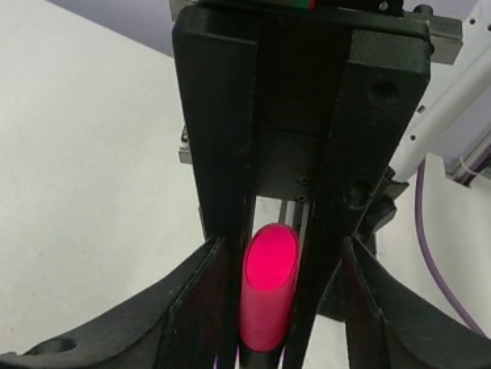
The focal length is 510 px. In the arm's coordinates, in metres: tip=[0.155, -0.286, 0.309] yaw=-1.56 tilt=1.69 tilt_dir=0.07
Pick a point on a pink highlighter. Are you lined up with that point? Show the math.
Pink highlighter: at (273, 255)
Spot straight below the gripper: (277, 270)
Error right in the image ~ -0.002 m
Error up in the image ~ 0.003 m
Image right, in the arm's axes = (cos(yaw), sin(yaw)) = (cos(-1.56), sin(-1.56)) = (0.011, -1.000)
Image up, in the arm's axes = (-sin(yaw), cos(yaw)) = (1.000, 0.011)
Move = error right * image right + error up * image up = -0.002 * (0.011, -1.000) + 0.003 * (1.000, 0.011) = (0.003, 0.002) m
Target = tip + move = (0.155, -0.286) + (0.003, 0.002) = (0.158, -0.284) m
Length of the move = sqrt(0.003**2 + 0.002**2) = 0.004 m
Lined up (within 0.02 m)? 0.004 < 0.02, so yes
